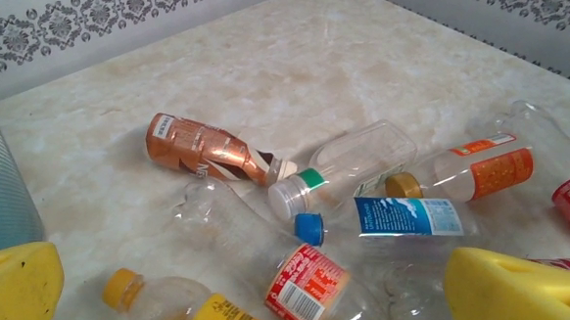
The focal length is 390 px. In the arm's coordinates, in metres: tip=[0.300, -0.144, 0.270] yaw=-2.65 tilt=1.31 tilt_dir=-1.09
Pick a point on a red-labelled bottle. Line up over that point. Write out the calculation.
Red-labelled bottle: at (307, 283)
Going straight down, the gripper lands: below the picture
Error right in the picture ~ 0.049 m
Error up in the picture ~ 0.093 m
Picture right, in the arm's axes = (cos(yaw), sin(yaw)) = (cos(-2.65), sin(-2.65)) = (-0.882, -0.472)
Picture up, in the arm's axes = (-sin(yaw), cos(yaw)) = (0.472, -0.882)
Move = error right * picture right + error up * picture up = 0.049 * (-0.882, -0.472) + 0.093 * (0.472, -0.882) = (0.001, -0.105) m
Target = tip + move = (0.300, -0.144) + (0.001, -0.105) = (0.301, -0.249) m
Distance to move = sqrt(0.001**2 + (-0.105)**2) = 0.105 m
Already lined up (within 0.02 m)? 0.105 >= 0.02, so no
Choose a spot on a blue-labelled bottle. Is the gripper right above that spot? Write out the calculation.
Blue-labelled bottle: at (403, 217)
Going straight down, the gripper lands: below the picture
Error right in the picture ~ 0.141 m
Error up in the picture ~ 0.156 m
Picture right, in the arm's axes = (cos(yaw), sin(yaw)) = (cos(-2.65), sin(-2.65)) = (-0.882, -0.472)
Picture up, in the arm's axes = (-sin(yaw), cos(yaw)) = (0.472, -0.882)
Move = error right * picture right + error up * picture up = 0.141 * (-0.882, -0.472) + 0.156 * (0.472, -0.882) = (-0.051, -0.204) m
Target = tip + move = (0.300, -0.144) + (-0.051, -0.204) = (0.249, -0.348) m
Distance to move = sqrt((-0.051)**2 + (-0.204)**2) = 0.210 m
Lined up (within 0.02 m)? 0.210 >= 0.02, so no
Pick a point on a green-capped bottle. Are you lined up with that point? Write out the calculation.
Green-capped bottle: at (344, 164)
Going straight down, the gripper lands: below the picture
Error right in the picture ~ 0.099 m
Error up in the picture ~ 0.219 m
Picture right, in the arm's axes = (cos(yaw), sin(yaw)) = (cos(-2.65), sin(-2.65)) = (-0.882, -0.472)
Picture up, in the arm's axes = (-sin(yaw), cos(yaw)) = (0.472, -0.882)
Move = error right * picture right + error up * picture up = 0.099 * (-0.882, -0.472) + 0.219 * (0.472, -0.882) = (0.016, -0.240) m
Target = tip + move = (0.300, -0.144) + (0.016, -0.240) = (0.316, -0.384) m
Distance to move = sqrt(0.016**2 + (-0.240)**2) = 0.241 m
Lined up (within 0.02 m)? 0.241 >= 0.02, so no
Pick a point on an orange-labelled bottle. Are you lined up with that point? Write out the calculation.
Orange-labelled bottle: at (483, 170)
Going straight down, the gripper lands: below the picture
Error right in the picture ~ 0.241 m
Error up in the picture ~ 0.216 m
Picture right, in the arm's axes = (cos(yaw), sin(yaw)) = (cos(-2.65), sin(-2.65)) = (-0.882, -0.472)
Picture up, in the arm's axes = (-sin(yaw), cos(yaw)) = (0.472, -0.882)
Move = error right * picture right + error up * picture up = 0.241 * (-0.882, -0.472) + 0.216 * (0.472, -0.882) = (-0.111, -0.304) m
Target = tip + move = (0.300, -0.144) + (-0.111, -0.304) = (0.189, -0.448) m
Distance to move = sqrt((-0.111)**2 + (-0.304)**2) = 0.324 m
Lined up (within 0.02 m)? 0.324 >= 0.02, so no
